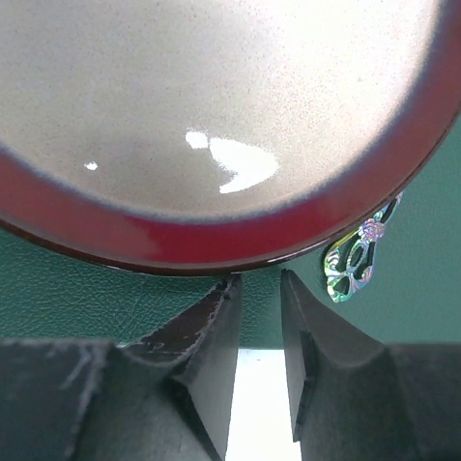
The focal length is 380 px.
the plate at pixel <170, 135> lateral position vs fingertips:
left: 2.8 centimeters
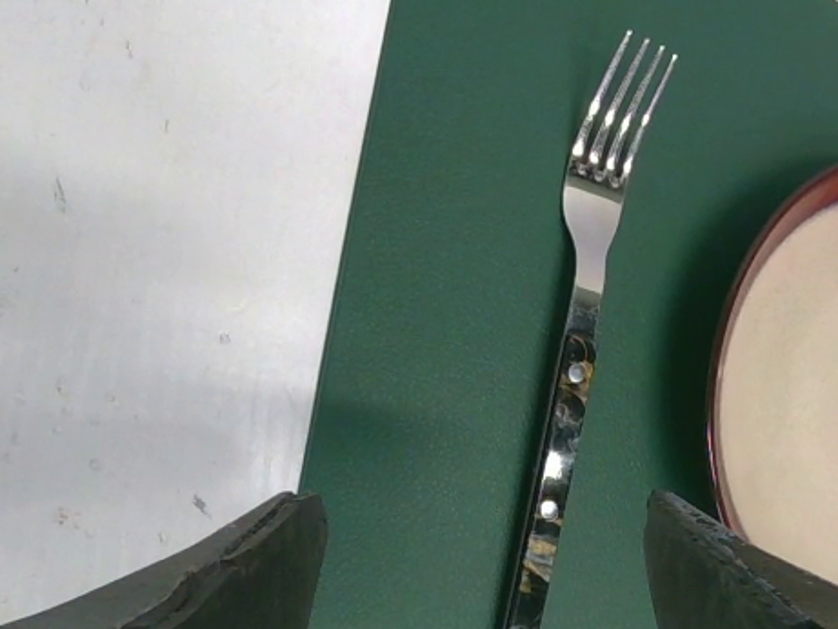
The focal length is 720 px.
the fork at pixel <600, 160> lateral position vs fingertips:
right: 4.0 centimeters
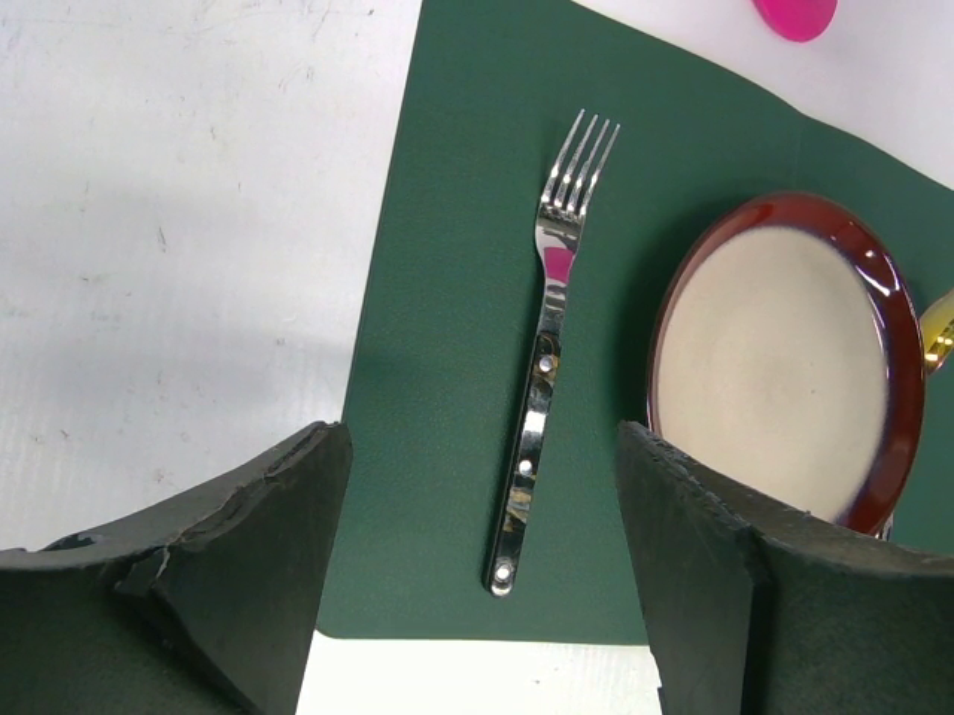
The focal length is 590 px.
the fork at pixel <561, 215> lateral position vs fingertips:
right: 3.6 centimeters
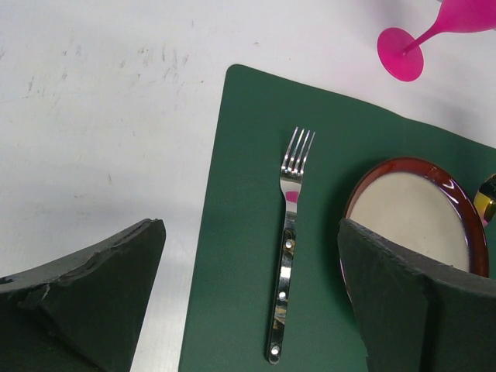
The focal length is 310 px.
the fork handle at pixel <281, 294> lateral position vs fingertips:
right: 3.0 centimeters
